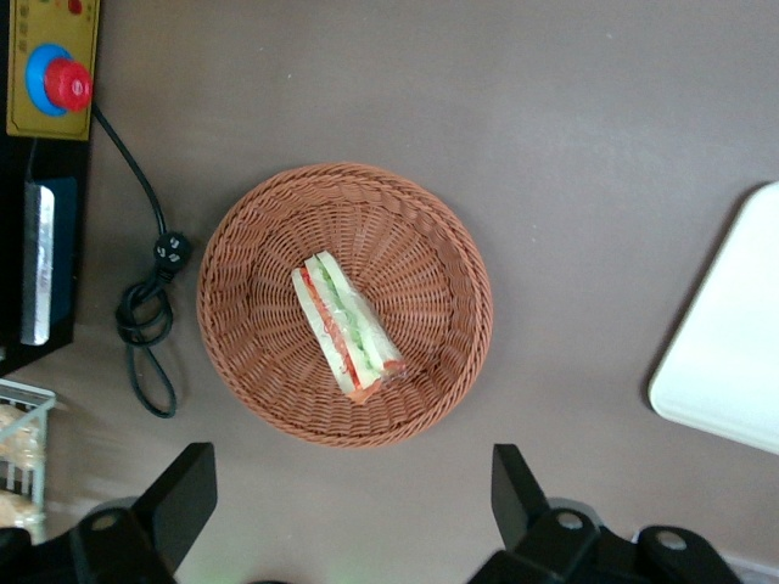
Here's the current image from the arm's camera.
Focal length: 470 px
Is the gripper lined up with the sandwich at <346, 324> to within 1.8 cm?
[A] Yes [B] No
B
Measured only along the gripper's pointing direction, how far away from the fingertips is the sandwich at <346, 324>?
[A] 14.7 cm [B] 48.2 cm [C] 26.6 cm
C
